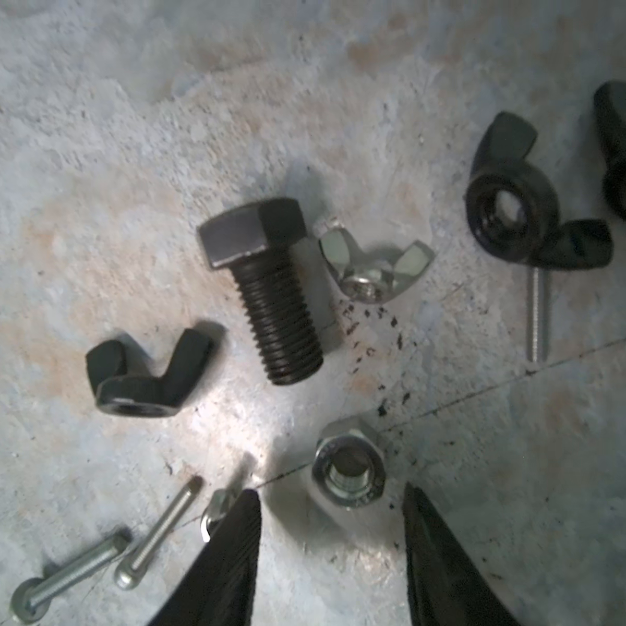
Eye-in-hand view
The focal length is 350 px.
Wrist camera up/down from the gripper's centerline toward the hex nut at column 347, row 468: up
